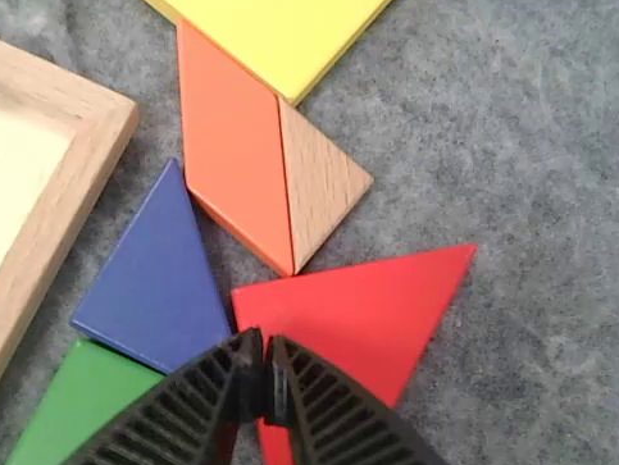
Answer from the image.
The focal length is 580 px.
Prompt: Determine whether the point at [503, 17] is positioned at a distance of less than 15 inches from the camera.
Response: Yes.

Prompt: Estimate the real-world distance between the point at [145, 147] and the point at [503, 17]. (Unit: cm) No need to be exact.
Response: 12 centimeters.

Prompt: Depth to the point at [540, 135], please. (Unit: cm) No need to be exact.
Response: 18 centimeters.

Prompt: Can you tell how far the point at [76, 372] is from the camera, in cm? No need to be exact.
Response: 13 centimeters.

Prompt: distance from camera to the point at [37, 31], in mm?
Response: 155 millimeters.

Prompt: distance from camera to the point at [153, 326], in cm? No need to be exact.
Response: 14 centimeters.

